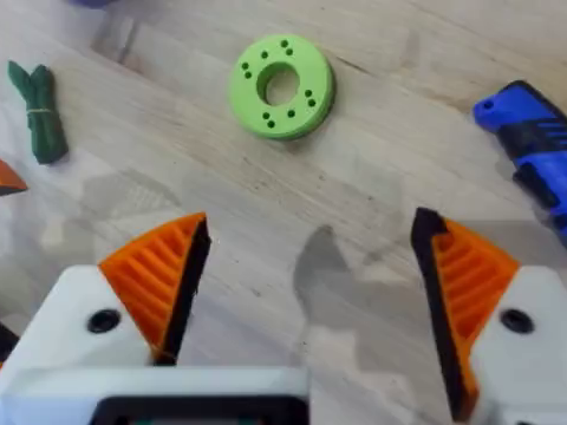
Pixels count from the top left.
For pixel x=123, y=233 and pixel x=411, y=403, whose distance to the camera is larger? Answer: pixel x=123, y=233
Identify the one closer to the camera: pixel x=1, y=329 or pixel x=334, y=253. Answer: pixel x=334, y=253
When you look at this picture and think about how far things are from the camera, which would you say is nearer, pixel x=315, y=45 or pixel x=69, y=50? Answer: pixel x=315, y=45
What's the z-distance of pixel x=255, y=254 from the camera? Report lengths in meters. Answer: 0.378
